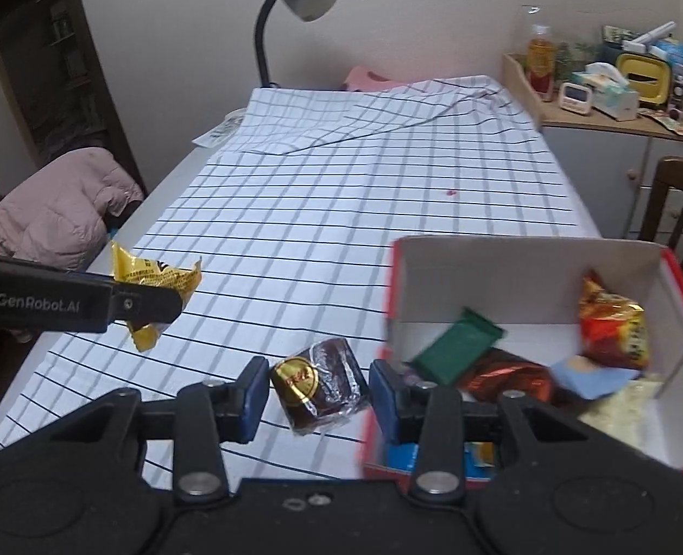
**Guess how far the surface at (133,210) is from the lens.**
Close to 115.6 centimetres.

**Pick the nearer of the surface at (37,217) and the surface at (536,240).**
The nearer one is the surface at (536,240).

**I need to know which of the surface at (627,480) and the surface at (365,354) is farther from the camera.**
The farther one is the surface at (365,354).

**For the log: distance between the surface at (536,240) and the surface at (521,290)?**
Close to 5.8 centimetres.

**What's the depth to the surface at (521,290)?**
Approximately 36.9 centimetres.

